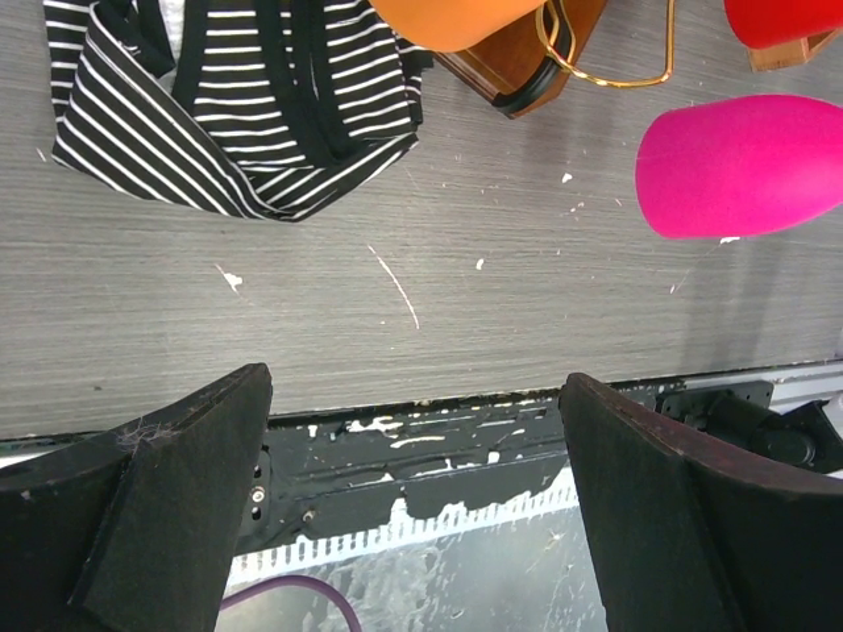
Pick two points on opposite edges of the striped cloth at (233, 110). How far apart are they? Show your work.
True size: about 20.7 cm
Endpoints: (54, 110), (420, 110)
Size in the image = 420 - 54 = 366 px
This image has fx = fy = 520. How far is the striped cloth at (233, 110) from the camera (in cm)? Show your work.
Depth = focal length * true size / size in the image = 520 * 20.7 / 366 = 29.4 cm
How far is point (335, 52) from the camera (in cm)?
31.9
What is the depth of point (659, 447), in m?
0.090
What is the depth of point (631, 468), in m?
0.101
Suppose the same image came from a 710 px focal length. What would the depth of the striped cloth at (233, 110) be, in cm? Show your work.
Depth = focal length * true size / size in the image = 710 * 20.7 / 366 = 40.2 cm
